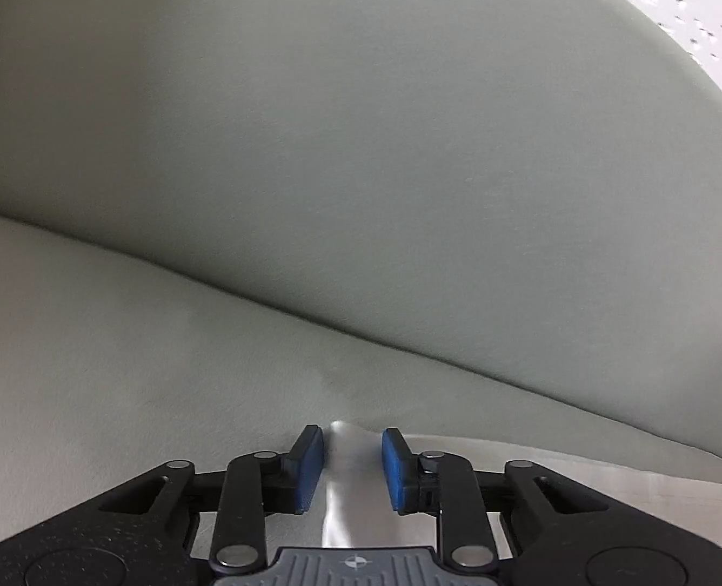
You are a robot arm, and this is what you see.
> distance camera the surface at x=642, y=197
19.4 cm
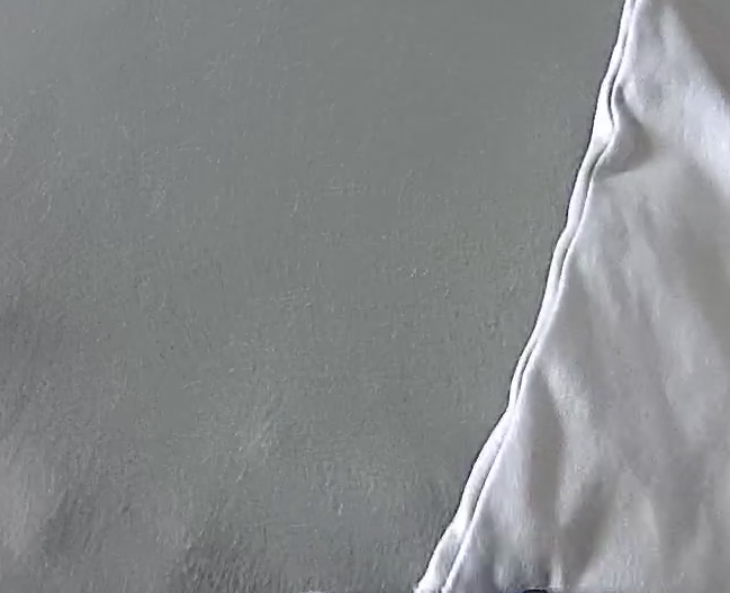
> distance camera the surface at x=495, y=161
21.6 cm
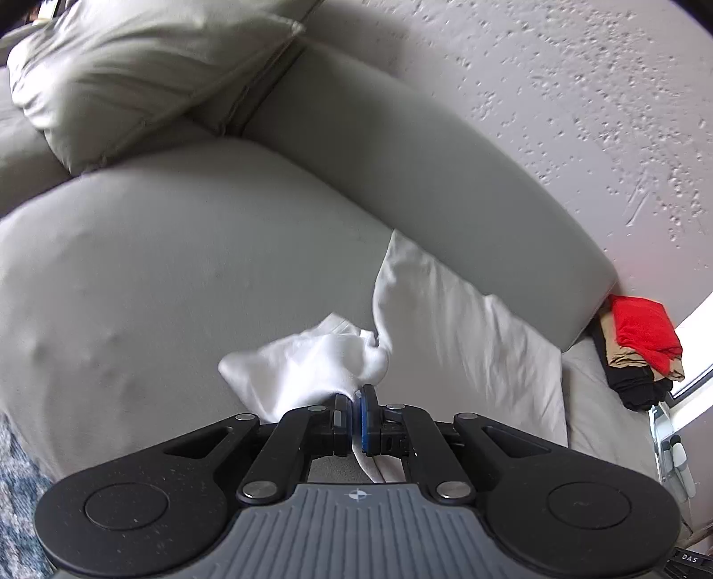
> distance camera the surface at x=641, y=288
63.7 cm
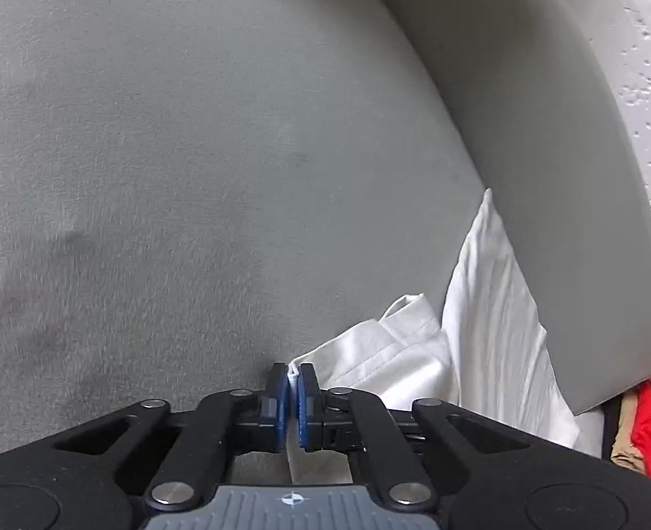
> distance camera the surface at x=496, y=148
50.0 cm
